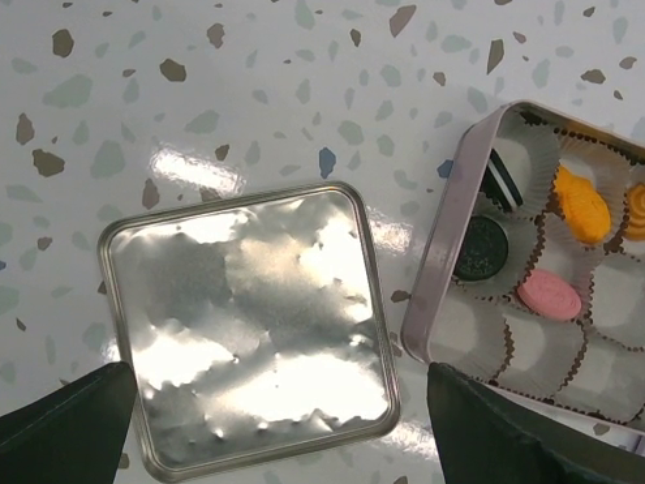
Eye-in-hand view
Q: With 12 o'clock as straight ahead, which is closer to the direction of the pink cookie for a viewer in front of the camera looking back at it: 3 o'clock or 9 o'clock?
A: 9 o'clock
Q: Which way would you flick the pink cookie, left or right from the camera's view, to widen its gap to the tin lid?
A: right
